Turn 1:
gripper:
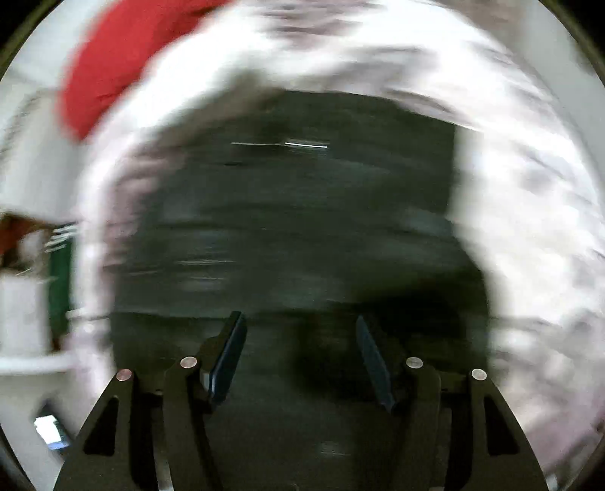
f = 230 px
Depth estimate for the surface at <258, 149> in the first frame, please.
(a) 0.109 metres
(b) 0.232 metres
(b)
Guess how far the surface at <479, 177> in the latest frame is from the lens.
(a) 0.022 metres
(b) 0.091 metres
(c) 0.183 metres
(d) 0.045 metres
(c)
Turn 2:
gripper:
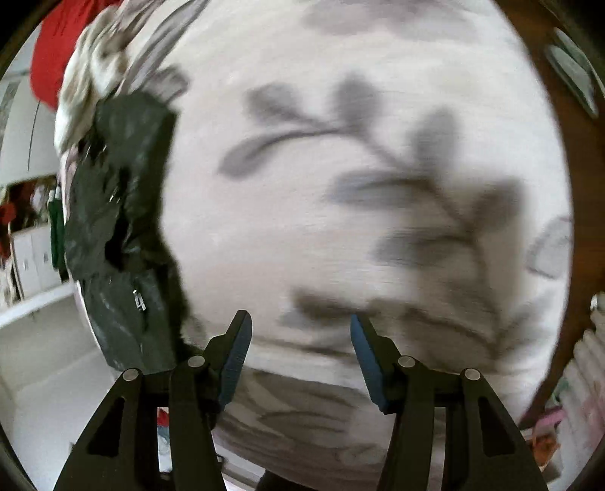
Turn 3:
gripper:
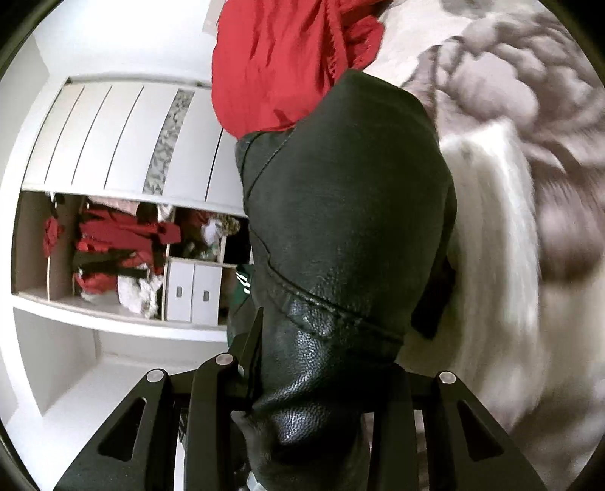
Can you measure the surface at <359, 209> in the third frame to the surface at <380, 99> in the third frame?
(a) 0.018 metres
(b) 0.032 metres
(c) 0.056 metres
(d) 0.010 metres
(c)
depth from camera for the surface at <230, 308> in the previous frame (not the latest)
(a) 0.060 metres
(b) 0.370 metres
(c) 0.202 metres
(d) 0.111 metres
(c)
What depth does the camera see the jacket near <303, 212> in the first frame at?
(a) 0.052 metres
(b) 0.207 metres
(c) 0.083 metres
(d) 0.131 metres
(b)
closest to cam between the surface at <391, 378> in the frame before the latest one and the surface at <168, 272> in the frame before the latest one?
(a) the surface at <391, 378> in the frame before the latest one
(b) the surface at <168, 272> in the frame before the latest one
(a)
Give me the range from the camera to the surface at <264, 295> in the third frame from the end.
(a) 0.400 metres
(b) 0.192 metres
(b)
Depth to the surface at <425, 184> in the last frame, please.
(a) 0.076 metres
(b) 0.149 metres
(a)
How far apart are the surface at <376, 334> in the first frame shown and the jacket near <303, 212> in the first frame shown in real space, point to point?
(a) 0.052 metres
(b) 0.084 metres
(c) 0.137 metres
(c)
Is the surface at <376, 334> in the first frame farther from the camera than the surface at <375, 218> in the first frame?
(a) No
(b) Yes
(a)
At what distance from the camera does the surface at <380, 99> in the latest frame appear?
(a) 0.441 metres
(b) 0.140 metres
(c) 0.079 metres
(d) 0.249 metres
(c)
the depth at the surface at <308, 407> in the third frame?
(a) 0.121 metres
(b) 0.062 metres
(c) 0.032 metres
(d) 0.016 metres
(b)
